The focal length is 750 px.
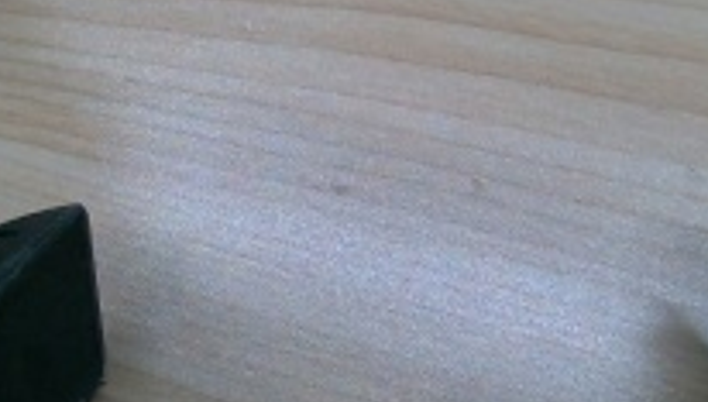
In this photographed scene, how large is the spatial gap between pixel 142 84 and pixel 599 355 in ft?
0.27

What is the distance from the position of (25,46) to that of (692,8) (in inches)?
4.45

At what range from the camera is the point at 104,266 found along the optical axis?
0.11 m

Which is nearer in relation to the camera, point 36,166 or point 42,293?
point 42,293

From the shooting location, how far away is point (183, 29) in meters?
0.13

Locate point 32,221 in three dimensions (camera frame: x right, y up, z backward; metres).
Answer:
(-0.034, -0.002, -0.079)

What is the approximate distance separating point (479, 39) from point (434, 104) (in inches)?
0.61

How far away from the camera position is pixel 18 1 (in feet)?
0.42

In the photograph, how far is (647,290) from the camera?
0.10 m

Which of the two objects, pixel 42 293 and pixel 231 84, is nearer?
pixel 42 293

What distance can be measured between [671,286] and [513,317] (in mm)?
23

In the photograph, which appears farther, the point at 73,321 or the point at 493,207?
the point at 493,207

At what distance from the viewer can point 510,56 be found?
0.12m

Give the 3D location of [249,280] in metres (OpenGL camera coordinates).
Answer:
(-0.015, -0.011, -0.105)

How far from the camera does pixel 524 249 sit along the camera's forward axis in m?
0.11

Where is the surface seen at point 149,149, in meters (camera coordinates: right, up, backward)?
(-0.031, 0.008, -0.115)

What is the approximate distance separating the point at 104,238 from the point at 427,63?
0.06m

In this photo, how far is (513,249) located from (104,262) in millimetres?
58

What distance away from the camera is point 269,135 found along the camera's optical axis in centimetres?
11.6

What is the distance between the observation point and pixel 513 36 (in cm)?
12.6

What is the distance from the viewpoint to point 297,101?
0.12 metres
